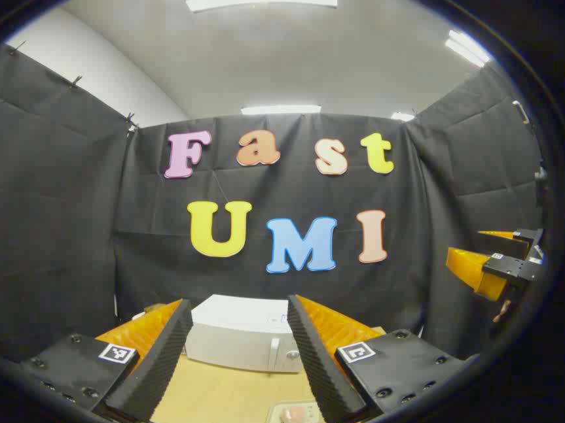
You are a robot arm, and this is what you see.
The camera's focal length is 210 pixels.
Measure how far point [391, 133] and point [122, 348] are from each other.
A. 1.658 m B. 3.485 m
A.
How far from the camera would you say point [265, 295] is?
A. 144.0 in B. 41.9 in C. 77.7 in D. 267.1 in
B.
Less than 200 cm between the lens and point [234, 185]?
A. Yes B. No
A.
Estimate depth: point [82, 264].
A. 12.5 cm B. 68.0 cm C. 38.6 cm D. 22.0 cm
B.
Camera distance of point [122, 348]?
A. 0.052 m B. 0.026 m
A.
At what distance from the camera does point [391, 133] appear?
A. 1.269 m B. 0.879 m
A.
